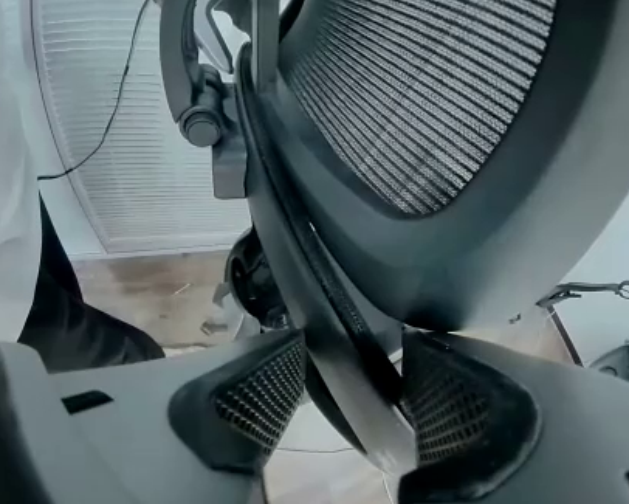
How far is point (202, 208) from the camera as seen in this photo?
3.564 feet

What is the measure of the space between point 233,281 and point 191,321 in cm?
82.4

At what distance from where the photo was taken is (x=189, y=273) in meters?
1.15

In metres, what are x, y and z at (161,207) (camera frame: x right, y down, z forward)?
(-0.714, -0.185, 1.012)

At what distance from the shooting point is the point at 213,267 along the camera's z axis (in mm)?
1194

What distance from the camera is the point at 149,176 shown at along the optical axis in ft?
2.94

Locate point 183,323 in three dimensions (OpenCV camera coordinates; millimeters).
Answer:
(-600, 333, 1037)

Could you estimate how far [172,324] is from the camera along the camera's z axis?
40.14 inches

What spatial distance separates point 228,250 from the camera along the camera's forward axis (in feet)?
4.13

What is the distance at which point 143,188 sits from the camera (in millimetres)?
923

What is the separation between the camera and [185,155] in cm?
89.5

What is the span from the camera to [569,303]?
68.37 inches

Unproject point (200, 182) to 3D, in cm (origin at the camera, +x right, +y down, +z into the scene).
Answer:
(-51.9, -29.6, 99.7)
